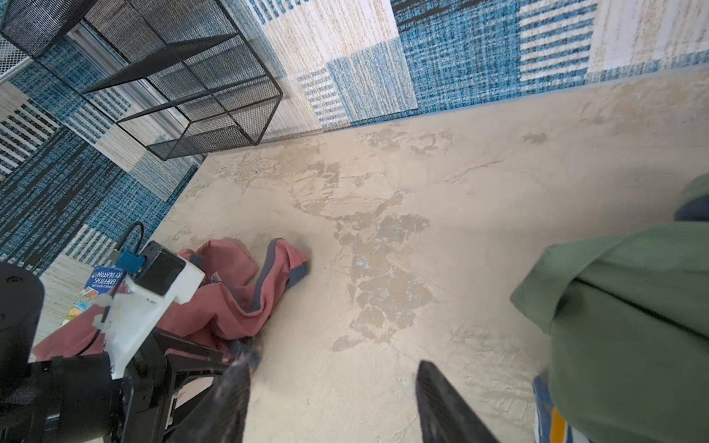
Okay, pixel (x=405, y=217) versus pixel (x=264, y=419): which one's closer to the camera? pixel (x=264, y=419)
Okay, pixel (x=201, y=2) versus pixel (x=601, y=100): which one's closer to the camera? pixel (x=601, y=100)
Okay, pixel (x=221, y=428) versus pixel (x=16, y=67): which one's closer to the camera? pixel (x=221, y=428)
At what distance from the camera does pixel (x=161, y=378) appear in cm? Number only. 21.3
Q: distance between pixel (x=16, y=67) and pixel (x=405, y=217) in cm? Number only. 73.0
